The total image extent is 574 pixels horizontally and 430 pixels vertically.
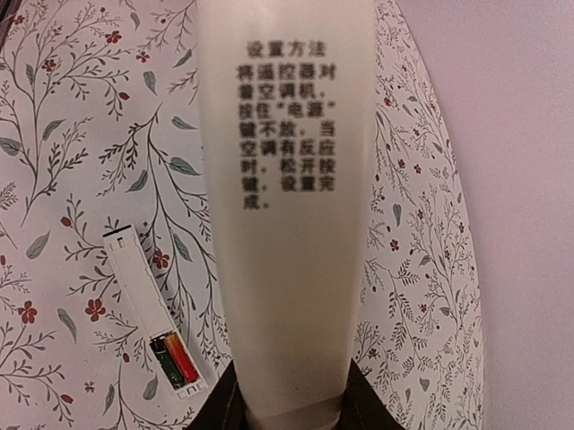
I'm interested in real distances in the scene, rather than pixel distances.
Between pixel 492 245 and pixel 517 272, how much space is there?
0.232ft

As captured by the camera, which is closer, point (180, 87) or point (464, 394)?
point (180, 87)

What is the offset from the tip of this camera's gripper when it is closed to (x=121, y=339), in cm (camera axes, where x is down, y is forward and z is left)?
(5.3, 12.2, 14.1)

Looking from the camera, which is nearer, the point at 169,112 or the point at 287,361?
the point at 287,361

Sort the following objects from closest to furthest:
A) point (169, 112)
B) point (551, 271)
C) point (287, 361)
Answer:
point (287, 361) < point (169, 112) < point (551, 271)

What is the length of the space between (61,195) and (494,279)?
0.65m

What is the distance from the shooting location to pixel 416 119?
0.48m

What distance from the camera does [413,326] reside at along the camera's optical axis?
37.6 cm

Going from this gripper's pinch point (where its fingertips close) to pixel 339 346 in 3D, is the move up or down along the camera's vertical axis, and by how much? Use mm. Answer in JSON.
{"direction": "up", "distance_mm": 23}

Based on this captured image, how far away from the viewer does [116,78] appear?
0.25 meters

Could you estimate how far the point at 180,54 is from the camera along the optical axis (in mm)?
294

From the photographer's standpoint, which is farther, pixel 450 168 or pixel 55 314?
pixel 450 168

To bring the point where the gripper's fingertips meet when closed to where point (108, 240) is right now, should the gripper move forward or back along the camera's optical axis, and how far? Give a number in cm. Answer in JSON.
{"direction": "forward", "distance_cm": 12.2}

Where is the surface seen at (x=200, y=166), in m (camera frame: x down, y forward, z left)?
(-0.045, 0.283, 0.084)

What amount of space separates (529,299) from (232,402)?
1.858 feet

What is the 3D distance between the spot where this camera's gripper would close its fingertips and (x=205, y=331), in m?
0.18

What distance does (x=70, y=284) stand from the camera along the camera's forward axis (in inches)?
8.02

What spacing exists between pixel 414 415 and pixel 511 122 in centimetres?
50.2

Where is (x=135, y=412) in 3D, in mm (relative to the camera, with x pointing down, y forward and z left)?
(173, 203, 132)

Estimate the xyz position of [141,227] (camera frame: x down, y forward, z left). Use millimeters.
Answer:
(12, 244, 128)

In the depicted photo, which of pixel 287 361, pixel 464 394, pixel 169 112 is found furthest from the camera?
pixel 464 394

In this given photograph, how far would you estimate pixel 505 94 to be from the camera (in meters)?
0.42

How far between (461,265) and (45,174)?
58.3 cm

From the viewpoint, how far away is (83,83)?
0.24 metres

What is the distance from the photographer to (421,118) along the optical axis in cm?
48.9

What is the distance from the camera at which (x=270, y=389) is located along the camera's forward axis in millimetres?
68

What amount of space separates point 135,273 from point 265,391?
0.18m
